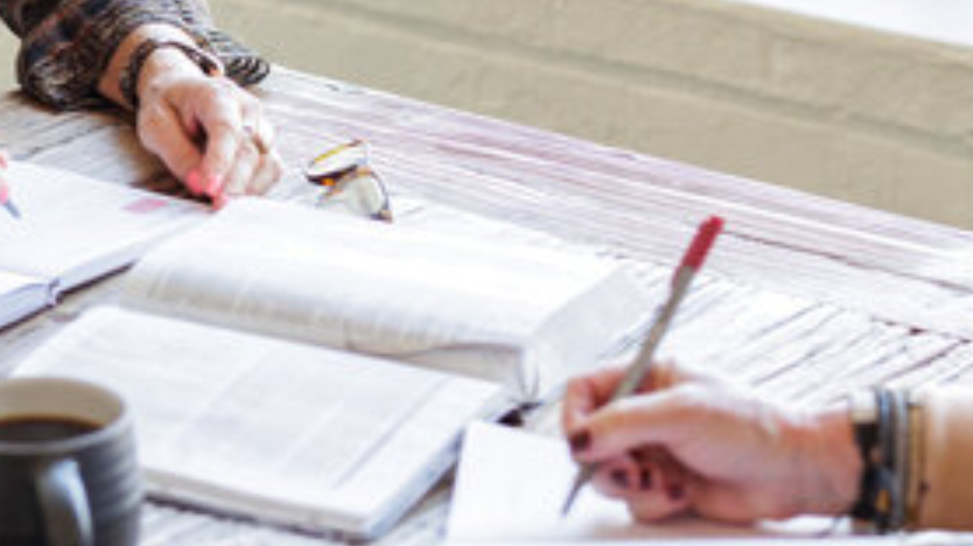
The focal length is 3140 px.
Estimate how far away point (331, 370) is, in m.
1.749
